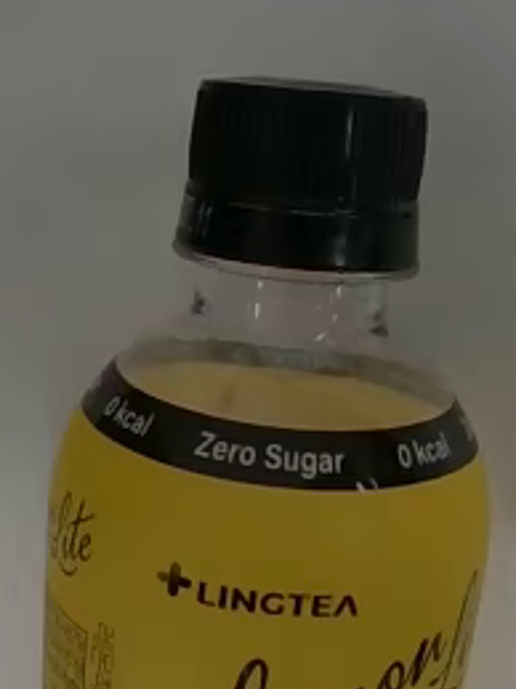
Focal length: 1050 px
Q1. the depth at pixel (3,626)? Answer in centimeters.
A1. 20.5 cm.

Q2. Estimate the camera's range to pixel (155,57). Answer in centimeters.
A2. 17.3 cm.

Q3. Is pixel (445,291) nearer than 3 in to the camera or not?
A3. No.

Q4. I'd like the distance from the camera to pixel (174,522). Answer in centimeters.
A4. 12.3 cm.

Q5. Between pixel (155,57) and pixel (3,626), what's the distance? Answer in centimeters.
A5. 11.3 cm.

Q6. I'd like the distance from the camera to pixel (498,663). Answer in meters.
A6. 0.184 m.

